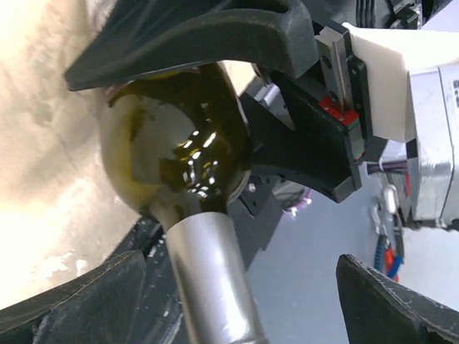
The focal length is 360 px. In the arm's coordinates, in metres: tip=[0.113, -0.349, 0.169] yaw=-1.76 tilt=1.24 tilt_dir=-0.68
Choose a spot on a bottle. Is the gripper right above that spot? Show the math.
Bottle: pixel (173, 129)
Spot straight below the gripper: (56, 256)
Offset right in the picture ≈ -0.024 m, after correcting for the viewing angle (in raw pixels, the point is right of the landing spot)
Offset up in the picture ≈ 0.053 m
Picture right, in the arm's axes = (cos(yaw), sin(yaw)) = (cos(-1.76), sin(-1.76)) = (-0.188, -0.982)
Picture up, in the arm's axes = (-sin(yaw), cos(yaw)) = (0.982, -0.188)
Move = offset right * picture right + offset up * picture up = -0.024 * (-0.188, -0.982) + 0.053 * (0.982, -0.188) = (0.057, 0.014) m
Target = tip + move = (0.113, -0.349) + (0.057, 0.014) = (0.170, -0.335) m
Distance to move = sqrt(0.057^2 + 0.014^2) = 0.059 m
Lined up (within 0.02 m)? 0.059 >= 0.02, so no
